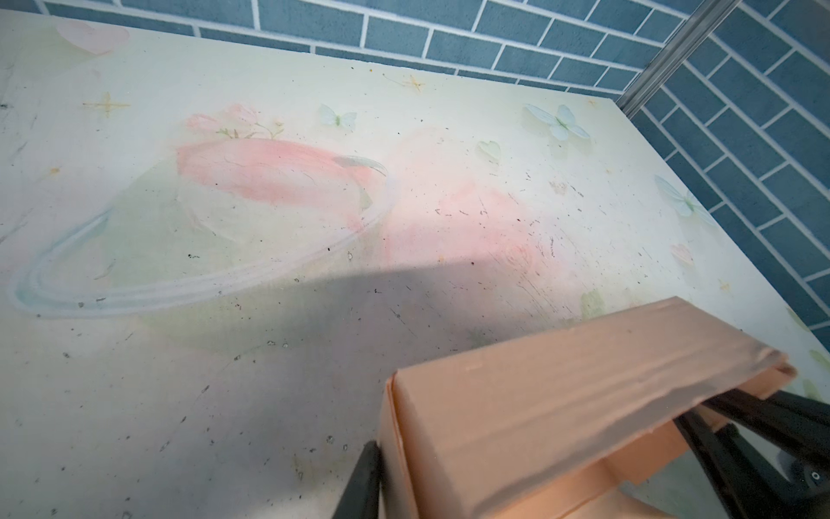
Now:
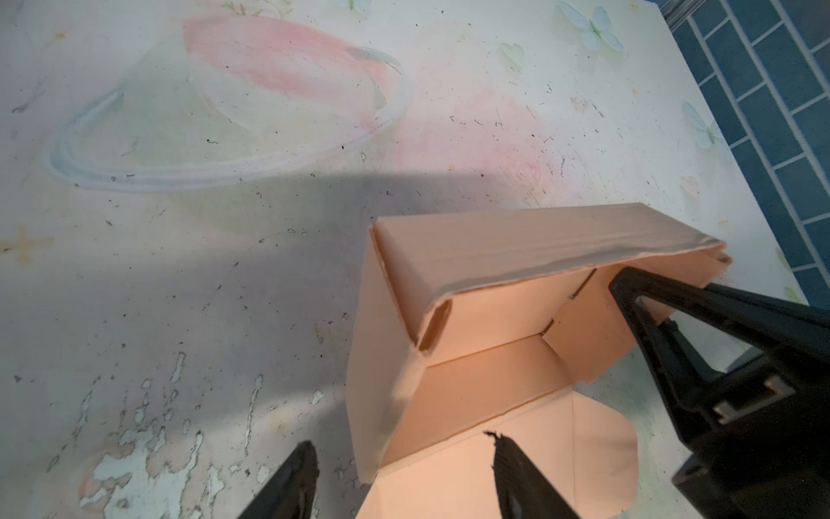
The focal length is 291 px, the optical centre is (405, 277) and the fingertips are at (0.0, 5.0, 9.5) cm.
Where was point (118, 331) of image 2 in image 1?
[51, 493]
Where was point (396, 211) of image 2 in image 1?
[385, 309]
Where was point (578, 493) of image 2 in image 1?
out of view
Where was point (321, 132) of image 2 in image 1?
[307, 237]
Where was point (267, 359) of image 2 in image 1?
[232, 507]
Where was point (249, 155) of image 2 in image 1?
[231, 266]
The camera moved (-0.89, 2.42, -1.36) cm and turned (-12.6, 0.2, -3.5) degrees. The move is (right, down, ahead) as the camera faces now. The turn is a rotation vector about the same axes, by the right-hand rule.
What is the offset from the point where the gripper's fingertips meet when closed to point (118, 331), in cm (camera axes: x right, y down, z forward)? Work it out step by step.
Match in image 1: (51, 493)
Lens distortion: small, but non-square pixels can throw off triangulation
Estimated depth ~ 16.8 cm
Right of the camera ~ -16.6 cm
Down from the camera ~ 2.9 cm
From the fingertips = (right, down, depth) - fingertips = (-16.6, 2.9, 16.8) - (0.0, 5.0, 9.5) = (-16.6, -2.1, 7.3) cm
Between the fingers? no
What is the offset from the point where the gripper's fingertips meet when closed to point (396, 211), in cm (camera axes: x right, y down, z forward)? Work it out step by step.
Match in image 1: (385, 309)
Lens distortion: small, but non-square pixels can throw off triangulation
Estimated depth ~ 24.6 cm
Right of the camera ~ -0.8 cm
Down from the camera ~ -5.2 cm
From the fingertips = (right, down, depth) - fingertips = (-0.8, -5.2, 24.6) - (0.0, 5.0, 9.5) = (-0.8, -10.2, 15.1) cm
Between the fingers? no
